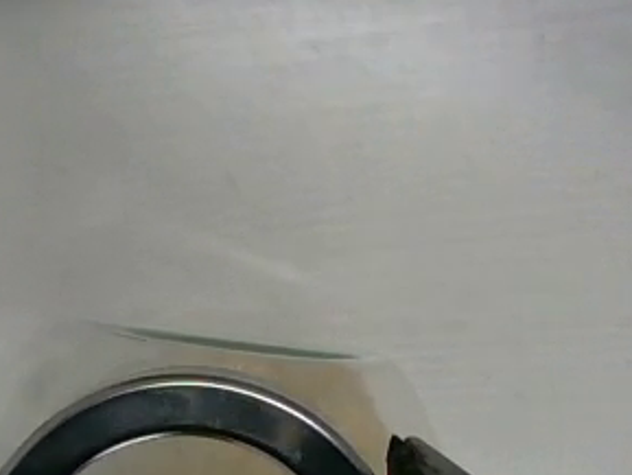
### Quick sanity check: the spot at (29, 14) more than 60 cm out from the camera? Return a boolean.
False

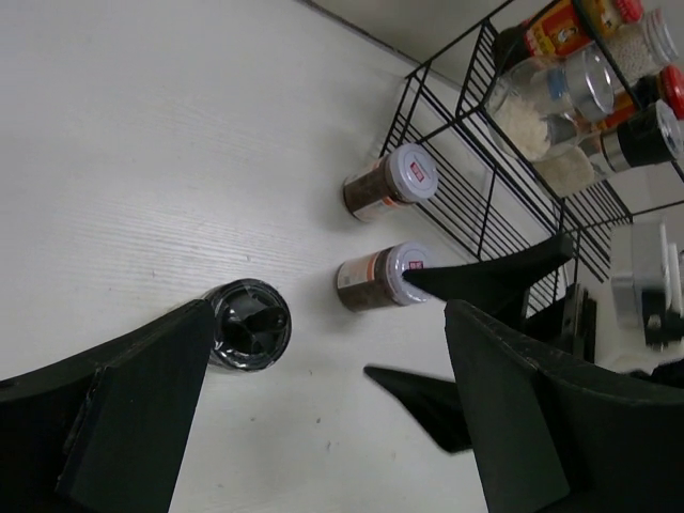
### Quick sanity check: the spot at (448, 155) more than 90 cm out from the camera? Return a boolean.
False

